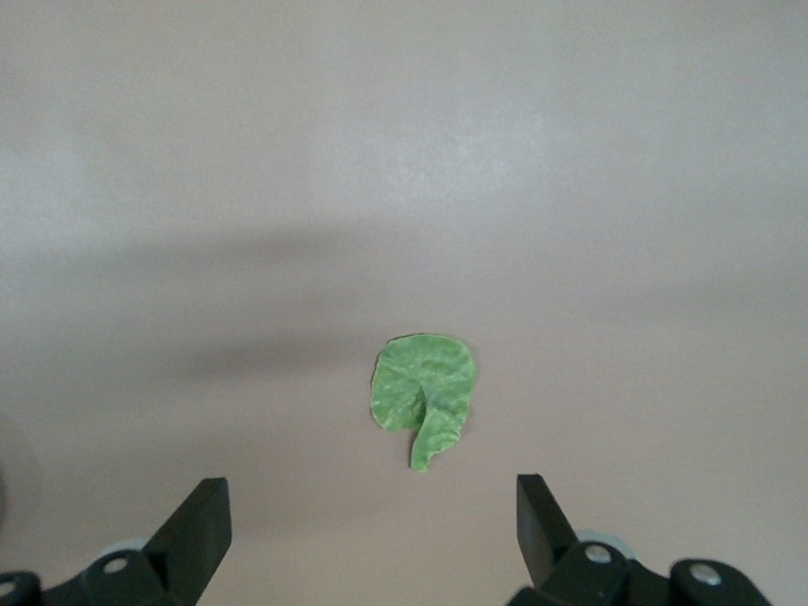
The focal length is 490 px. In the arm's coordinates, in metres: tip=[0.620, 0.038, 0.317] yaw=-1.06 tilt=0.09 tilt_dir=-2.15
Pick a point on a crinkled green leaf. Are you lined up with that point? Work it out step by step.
Crinkled green leaf: pixel (424, 375)
Where the gripper would land: (378, 302)
Offset right in the picture ≈ 0.044 m
Offset up in the picture ≈ -0.075 m
Picture right, in the arm's axes = (cos(yaw), sin(yaw)) = (cos(-1.06), sin(-1.06)) = (0.489, -0.872)
Picture up, in the arm's axes = (-sin(yaw), cos(yaw)) = (0.872, 0.489)
Move = offset right × picture right + offset up × picture up = 0.044 × (0.489, -0.872) + (-0.075) × (0.872, 0.489) = (-0.044, -0.075) m
Goal = tip + move = (0.620, 0.038) + (-0.044, -0.075) = (0.576, -0.037) m
Distance to move = √((-0.044)² + (-0.075)²) = 0.087 m
Lined up (within 0.02 m)? 0.087 ≥ 0.02, so no
